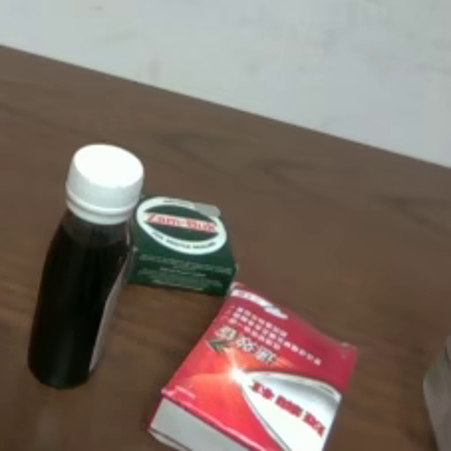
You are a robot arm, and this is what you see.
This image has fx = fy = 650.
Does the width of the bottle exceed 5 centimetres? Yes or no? No.
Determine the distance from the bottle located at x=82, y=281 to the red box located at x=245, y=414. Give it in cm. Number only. 8.8
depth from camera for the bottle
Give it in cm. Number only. 26.7
